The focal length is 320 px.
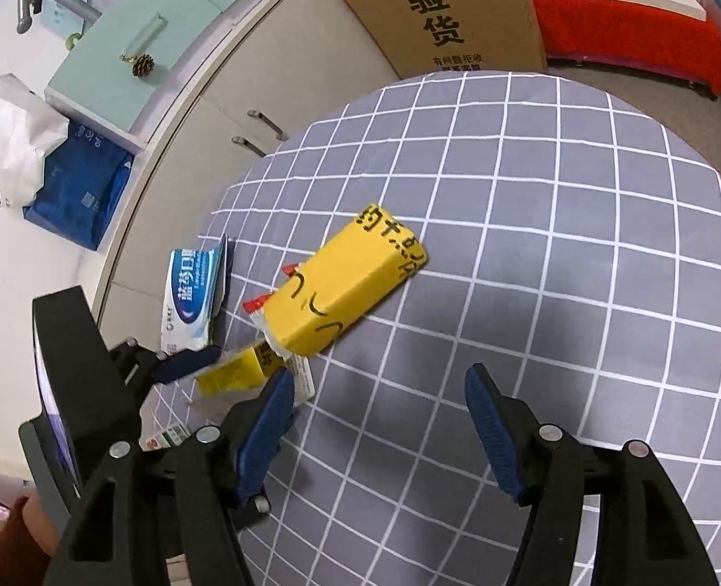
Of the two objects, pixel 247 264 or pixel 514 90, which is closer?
pixel 514 90

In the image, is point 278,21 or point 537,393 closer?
point 537,393

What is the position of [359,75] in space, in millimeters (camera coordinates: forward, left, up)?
(784, 12, 627)

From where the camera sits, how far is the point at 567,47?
2.380 feet

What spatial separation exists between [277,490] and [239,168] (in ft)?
1.96

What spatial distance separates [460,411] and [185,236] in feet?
1.89

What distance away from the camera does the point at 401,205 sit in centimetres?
20.7

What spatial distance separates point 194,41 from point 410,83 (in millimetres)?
618

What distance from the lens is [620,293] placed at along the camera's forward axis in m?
0.12

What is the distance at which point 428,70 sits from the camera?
81.4 cm

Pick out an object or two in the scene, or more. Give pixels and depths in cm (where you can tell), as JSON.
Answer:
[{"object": "yellow carton", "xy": [341, 295], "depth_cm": 16.5}, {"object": "brown cardboard box", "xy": [446, 16], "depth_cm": 58.3}, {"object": "blue-and-white packet", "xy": [192, 289], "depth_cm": 29.7}, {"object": "white bag", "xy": [0, 142]}, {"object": "grey checked cloth", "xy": [562, 237], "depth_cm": 14.5}]

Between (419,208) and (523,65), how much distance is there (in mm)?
850

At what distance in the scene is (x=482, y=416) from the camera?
0.299ft

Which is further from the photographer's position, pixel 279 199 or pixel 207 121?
pixel 207 121

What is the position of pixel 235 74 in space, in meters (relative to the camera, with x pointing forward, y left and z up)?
(0.515, 0.264, 0.442)

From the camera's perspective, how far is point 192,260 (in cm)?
30.5

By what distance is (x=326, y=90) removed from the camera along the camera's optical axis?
0.71m

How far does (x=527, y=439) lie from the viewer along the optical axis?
7.0 centimetres
